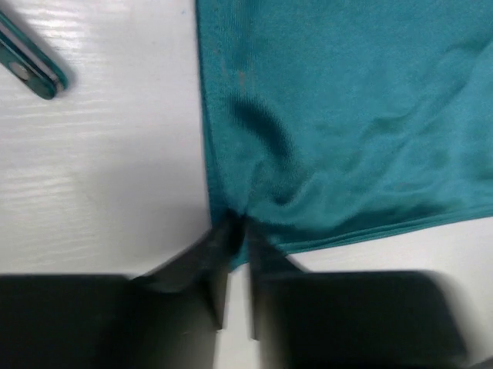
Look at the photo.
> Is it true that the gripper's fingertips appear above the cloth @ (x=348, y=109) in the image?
Nope.
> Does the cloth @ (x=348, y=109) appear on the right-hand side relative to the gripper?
Yep.
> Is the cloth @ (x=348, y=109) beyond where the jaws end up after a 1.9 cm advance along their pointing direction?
Yep.
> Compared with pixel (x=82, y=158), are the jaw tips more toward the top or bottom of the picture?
Bottom.
